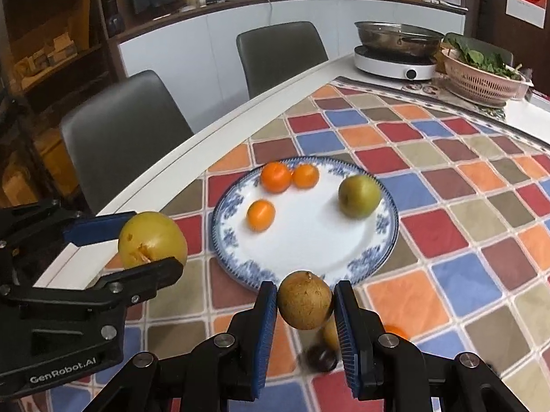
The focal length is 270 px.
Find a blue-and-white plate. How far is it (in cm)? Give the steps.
Location: (309, 235)
Endpoints: (211, 226), (397, 218)
Size in the image = √((397 − 211)² + (226 − 218)²) = 186 px
True size ≈ 21.4 cm
Distance = focal length × true size / size in the image = 270 × 21.4 / 186 = 31.1 cm
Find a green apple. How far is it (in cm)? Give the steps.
Location: (359, 192)
Endpoints: (359, 174), (359, 218)
Size in the image = 218 − 174 = 44 px
True size ≈ 4.9 cm
Distance = focal length × true size / size in the image = 270 × 4.9 / 44 = 30.1 cm
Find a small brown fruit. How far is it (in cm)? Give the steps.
Location: (304, 299)
Endpoints: (304, 270), (304, 329)
Size in the image = 329 − 270 = 59 px
True size ≈ 2.7 cm
Distance = focal length × true size / size in the image = 270 × 2.7 / 59 = 12.4 cm
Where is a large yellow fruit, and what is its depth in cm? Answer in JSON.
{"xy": [149, 235], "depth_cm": 13.6}
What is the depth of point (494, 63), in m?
0.555
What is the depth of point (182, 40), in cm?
79.3
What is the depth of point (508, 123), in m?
0.506
